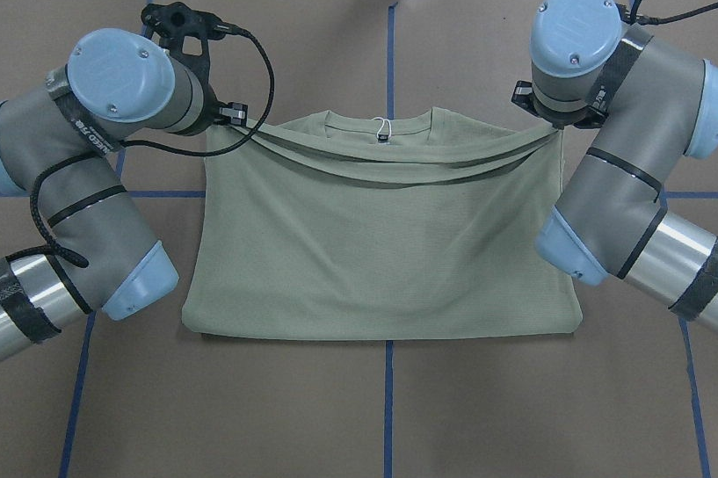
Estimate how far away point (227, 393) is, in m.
0.795
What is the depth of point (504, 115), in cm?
94.7
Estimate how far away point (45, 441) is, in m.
0.766
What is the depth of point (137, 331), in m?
0.823
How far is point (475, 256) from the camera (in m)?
0.849
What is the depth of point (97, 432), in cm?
77.5
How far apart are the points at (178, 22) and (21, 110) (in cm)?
19.4
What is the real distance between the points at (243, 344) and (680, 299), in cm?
54.0
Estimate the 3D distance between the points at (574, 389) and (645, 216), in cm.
32.9
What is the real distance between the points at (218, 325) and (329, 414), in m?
0.187
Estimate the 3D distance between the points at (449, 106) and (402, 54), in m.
0.123
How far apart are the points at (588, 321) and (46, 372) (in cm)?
71.7
